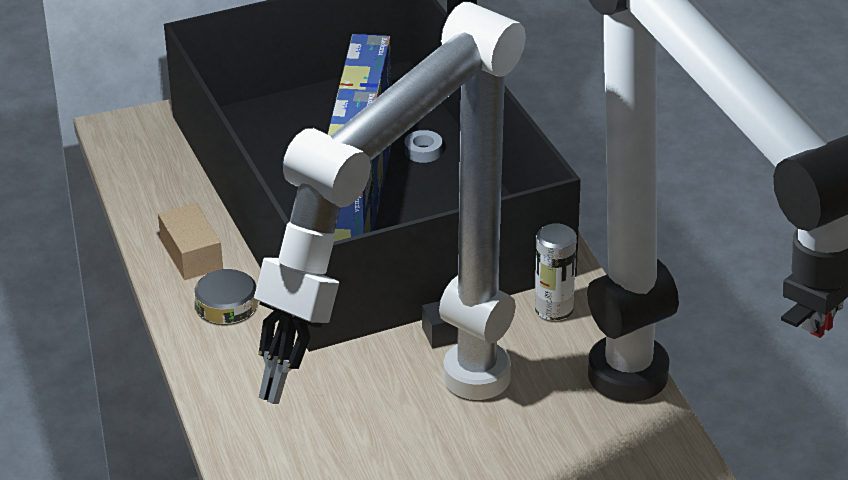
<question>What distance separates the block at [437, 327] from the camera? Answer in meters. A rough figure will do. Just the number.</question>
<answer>2.9</answer>
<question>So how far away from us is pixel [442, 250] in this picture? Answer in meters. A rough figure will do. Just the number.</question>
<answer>2.9</answer>
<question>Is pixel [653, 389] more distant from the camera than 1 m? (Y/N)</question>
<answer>Y.</answer>
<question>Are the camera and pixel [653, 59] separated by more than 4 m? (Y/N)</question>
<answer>N.</answer>
